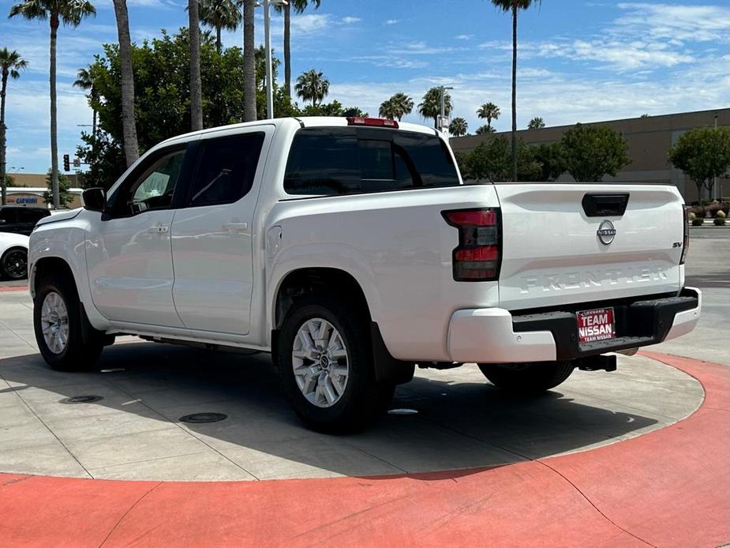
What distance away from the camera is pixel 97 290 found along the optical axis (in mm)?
7609

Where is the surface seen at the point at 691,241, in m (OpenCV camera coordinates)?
(13.43, -1.35, 34.81)

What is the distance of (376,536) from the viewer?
13.3 feet

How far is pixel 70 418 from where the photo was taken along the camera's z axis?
627 centimetres

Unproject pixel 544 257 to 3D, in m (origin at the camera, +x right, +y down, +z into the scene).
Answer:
(1.06, -0.10, 4.98)

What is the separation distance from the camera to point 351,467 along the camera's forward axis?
16.4ft

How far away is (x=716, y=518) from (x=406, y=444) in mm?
1925

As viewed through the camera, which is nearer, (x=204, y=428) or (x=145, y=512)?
(x=145, y=512)

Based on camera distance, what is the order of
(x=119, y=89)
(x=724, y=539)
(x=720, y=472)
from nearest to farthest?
(x=724, y=539)
(x=720, y=472)
(x=119, y=89)

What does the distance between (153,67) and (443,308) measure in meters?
29.2

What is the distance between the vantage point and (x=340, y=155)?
21.2ft

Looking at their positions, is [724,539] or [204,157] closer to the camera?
[724,539]

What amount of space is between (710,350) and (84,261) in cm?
648

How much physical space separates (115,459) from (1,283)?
17089 millimetres

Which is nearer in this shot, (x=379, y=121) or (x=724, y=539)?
(x=724, y=539)

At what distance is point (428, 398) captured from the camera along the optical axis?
6.98 m

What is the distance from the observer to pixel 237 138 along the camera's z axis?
21.6 ft

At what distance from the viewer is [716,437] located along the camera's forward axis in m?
5.67

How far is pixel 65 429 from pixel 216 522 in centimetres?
219

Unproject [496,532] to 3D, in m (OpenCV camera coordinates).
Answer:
(0.64, 1.26, 4.13)

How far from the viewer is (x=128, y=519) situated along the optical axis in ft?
13.9

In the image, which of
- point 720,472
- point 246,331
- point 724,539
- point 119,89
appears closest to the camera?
point 724,539

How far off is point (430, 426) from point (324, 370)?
95cm
